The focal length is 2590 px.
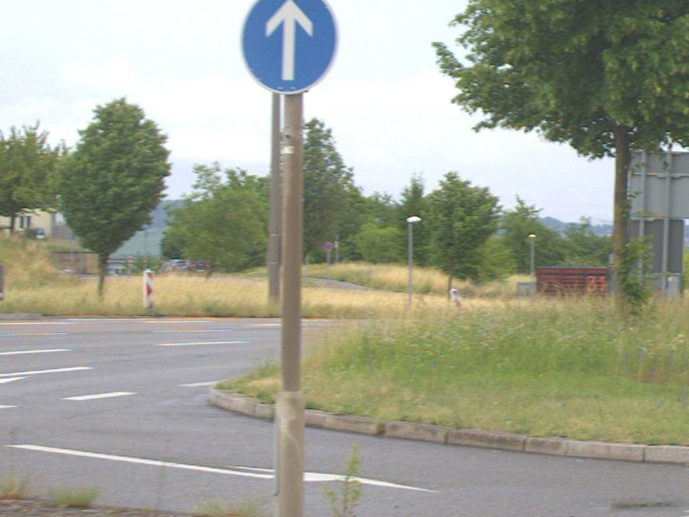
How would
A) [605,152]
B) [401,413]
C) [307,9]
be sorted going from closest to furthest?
[307,9] → [401,413] → [605,152]

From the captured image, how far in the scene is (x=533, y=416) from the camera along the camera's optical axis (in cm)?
2433

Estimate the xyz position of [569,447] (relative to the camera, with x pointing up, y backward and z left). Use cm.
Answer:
(-166, -2275, -199)

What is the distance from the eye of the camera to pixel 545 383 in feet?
94.2

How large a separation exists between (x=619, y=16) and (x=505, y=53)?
258 cm

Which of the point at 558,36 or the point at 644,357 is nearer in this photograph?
the point at 644,357

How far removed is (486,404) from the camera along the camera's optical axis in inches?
1007

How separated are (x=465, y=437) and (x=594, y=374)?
6.34 m

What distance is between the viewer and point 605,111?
3538 centimetres

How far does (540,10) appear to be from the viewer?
34.1 m

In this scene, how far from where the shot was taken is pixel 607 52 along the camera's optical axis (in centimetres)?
3493

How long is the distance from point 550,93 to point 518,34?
1.16m

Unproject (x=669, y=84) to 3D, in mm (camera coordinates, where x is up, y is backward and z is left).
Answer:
(2266, -33775, -4246)

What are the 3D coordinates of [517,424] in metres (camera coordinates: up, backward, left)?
(-1.53, -23.99, -1.61)

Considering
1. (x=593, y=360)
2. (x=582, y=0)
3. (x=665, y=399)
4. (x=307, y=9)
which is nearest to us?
(x=307, y=9)

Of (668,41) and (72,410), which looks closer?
(72,410)

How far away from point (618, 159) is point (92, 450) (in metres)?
17.2

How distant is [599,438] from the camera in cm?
2277

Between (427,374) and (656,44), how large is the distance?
7.10 metres

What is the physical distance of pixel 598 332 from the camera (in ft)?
110

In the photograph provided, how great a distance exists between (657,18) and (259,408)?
9640 mm

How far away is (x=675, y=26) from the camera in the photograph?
3366cm

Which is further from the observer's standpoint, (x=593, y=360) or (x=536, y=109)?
(x=536, y=109)
